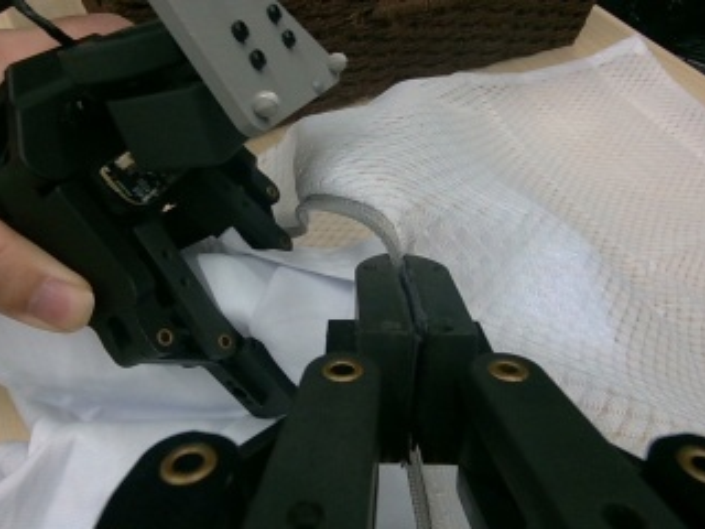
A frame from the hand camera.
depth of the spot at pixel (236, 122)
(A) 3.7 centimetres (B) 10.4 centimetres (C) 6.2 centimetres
B
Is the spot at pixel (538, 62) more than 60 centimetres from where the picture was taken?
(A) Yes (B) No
B
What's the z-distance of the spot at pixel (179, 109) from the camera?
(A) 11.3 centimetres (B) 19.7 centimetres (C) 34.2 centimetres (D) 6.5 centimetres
A
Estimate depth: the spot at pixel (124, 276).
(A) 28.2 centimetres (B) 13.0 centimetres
B
